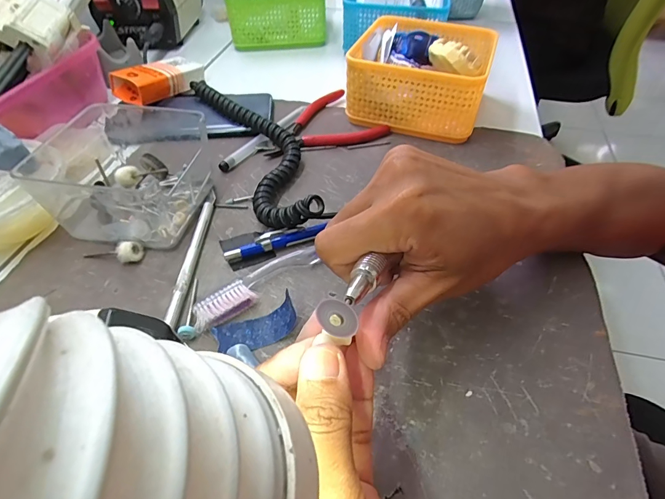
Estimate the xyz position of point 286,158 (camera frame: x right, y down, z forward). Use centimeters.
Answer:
(-3.9, -7.9, 33.6)

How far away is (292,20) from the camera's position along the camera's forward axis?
0.508 metres

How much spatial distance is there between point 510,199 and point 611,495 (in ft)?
0.490

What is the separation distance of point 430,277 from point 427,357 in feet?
0.215

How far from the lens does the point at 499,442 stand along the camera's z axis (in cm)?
19.7

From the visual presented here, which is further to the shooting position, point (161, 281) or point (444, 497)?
point (161, 281)

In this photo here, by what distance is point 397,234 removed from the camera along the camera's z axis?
174mm

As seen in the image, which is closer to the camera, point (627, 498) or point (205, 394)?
point (205, 394)

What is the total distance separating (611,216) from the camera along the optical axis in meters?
0.253

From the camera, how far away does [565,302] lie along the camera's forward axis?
0.833 ft

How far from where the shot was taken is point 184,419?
60 millimetres

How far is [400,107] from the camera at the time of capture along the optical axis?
0.369 m

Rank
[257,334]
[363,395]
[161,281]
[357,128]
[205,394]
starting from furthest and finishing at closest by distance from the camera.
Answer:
[357,128]
[161,281]
[257,334]
[363,395]
[205,394]

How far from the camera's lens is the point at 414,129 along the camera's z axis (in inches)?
14.94

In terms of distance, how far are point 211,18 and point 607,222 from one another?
623 mm

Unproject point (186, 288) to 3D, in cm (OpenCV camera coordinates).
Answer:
(-9.6, 2.5, 25.8)

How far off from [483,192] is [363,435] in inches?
5.13

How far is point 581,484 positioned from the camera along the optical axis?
7.26 inches

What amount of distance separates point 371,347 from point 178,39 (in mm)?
536

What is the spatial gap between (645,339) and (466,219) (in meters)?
1.243

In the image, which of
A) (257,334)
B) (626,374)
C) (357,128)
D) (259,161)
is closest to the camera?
(257,334)

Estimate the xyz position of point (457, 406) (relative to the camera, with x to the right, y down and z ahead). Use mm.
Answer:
(68, 85, 210)

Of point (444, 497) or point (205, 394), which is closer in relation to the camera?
point (205, 394)
